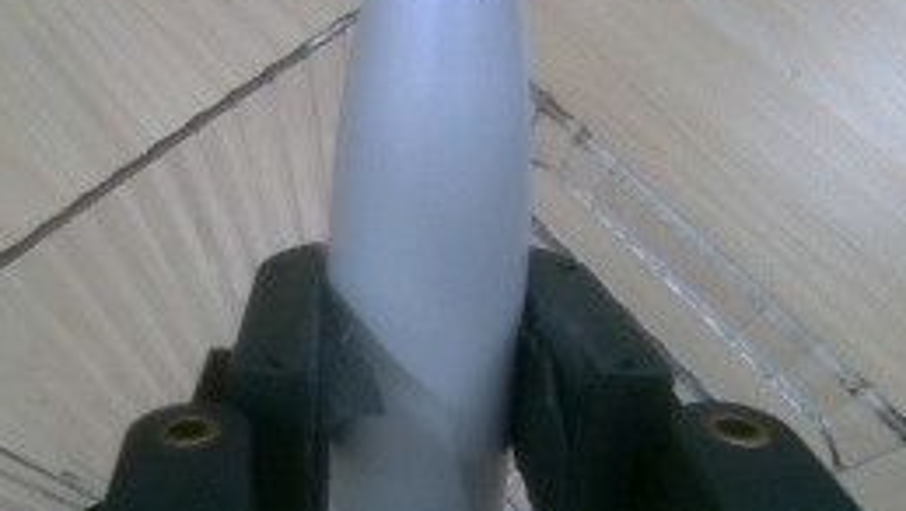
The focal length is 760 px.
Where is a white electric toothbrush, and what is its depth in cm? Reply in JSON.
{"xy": [432, 204], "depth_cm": 8.3}
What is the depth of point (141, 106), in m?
0.246
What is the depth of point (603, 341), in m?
0.078
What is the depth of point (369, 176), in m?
0.085
